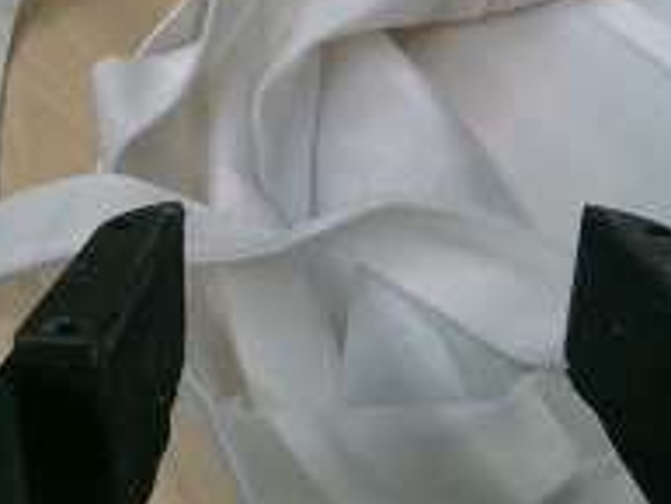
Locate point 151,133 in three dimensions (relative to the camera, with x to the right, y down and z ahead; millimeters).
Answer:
(-41, -26, 165)

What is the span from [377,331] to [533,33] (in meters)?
0.113

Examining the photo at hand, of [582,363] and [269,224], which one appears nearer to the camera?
[582,363]

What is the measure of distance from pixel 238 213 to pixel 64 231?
0.038 meters

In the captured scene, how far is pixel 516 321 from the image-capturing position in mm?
147

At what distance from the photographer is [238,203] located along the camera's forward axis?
175 mm

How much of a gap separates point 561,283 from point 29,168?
0.165 m

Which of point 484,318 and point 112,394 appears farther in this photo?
point 484,318

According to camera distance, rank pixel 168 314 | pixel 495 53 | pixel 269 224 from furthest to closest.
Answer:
pixel 495 53 > pixel 269 224 > pixel 168 314

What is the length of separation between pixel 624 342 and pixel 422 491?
0.052 metres

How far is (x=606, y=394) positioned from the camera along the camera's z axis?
9.2 cm

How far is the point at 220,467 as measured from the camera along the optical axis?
6.96 inches

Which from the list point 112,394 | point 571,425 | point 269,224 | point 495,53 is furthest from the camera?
point 495,53

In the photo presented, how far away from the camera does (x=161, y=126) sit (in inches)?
6.53

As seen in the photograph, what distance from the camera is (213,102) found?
18.1 cm

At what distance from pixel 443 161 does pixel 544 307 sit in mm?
55

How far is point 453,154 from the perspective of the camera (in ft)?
0.615

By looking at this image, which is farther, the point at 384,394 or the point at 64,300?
the point at 384,394

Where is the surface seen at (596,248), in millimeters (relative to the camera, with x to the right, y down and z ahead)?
(32, -1, 95)

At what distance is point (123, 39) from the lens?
0.819 ft

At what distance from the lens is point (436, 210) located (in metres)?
0.155

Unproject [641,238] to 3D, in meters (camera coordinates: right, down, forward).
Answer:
(0.035, -0.002, 0.089)

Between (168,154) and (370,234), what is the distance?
50 millimetres
